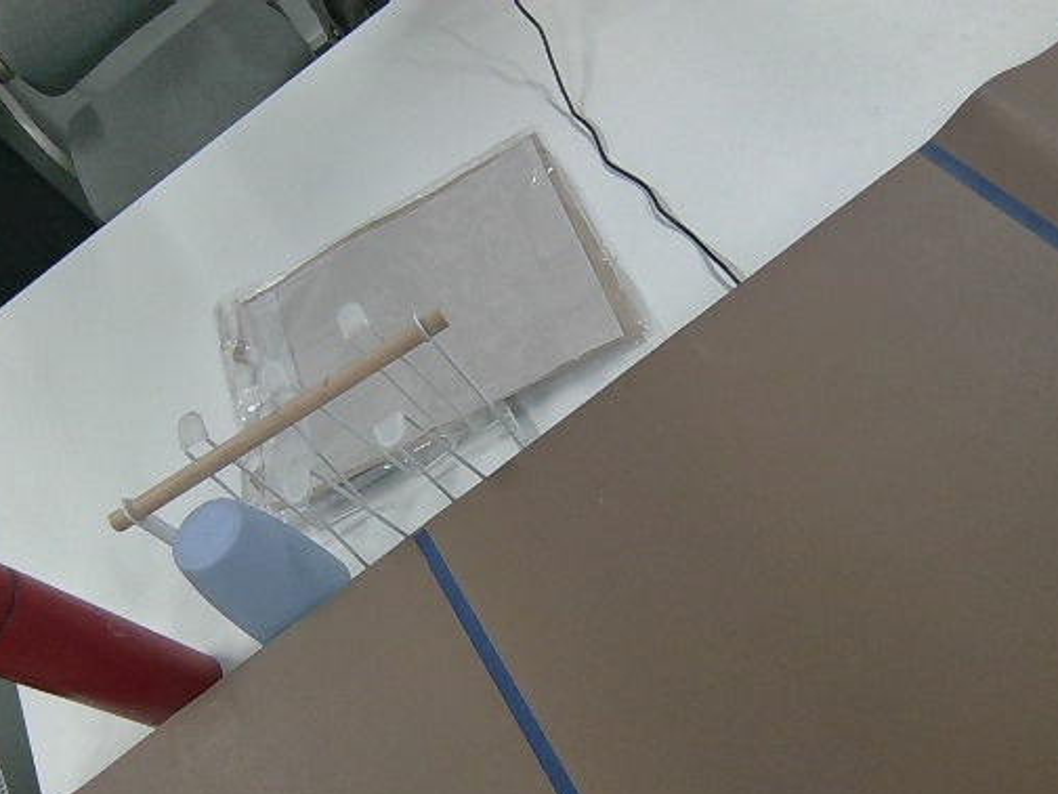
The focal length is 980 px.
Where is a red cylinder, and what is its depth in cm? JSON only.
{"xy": [61, 643], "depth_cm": 60.2}
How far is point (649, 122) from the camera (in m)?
0.858
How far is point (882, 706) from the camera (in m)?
0.479
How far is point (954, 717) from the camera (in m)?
0.465
